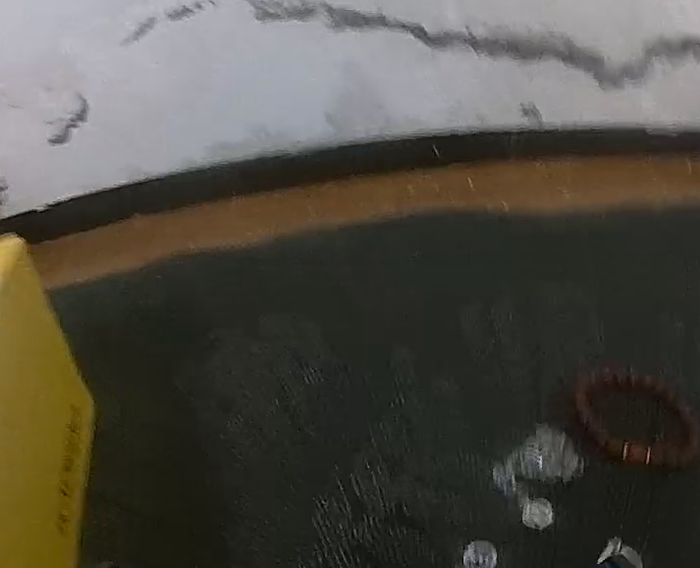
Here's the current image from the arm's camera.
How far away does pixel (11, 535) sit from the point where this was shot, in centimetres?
Looks like 17.2 cm.

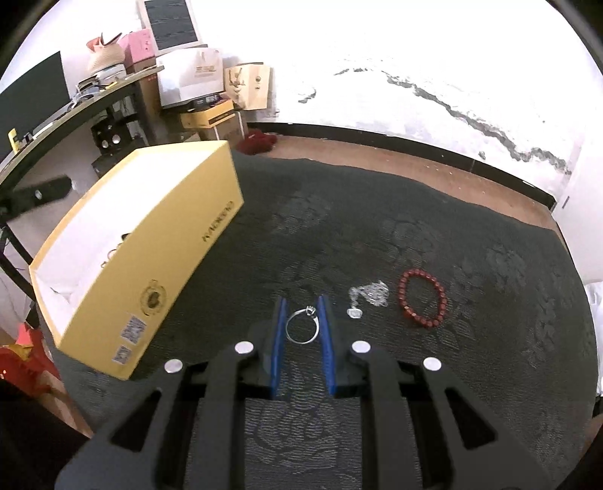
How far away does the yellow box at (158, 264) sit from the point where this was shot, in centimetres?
Looks like 20.8 cm.

